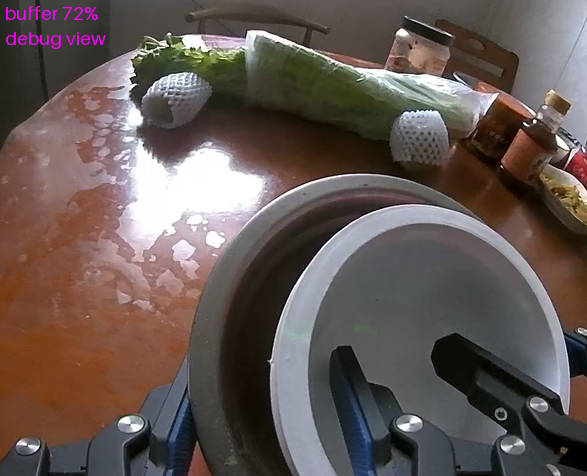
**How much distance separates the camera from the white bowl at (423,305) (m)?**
0.134 m

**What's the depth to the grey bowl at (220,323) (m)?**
0.097 m

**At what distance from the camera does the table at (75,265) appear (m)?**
0.195 m

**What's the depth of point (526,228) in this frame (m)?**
0.368 m

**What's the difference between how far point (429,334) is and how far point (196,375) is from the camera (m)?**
0.047 m

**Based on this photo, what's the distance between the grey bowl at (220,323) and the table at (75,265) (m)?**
0.153 m

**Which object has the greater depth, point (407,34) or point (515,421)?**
point (407,34)

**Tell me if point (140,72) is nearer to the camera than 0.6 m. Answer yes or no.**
yes

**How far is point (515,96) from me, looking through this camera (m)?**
1.175 m

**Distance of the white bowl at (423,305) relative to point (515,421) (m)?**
0.061 m

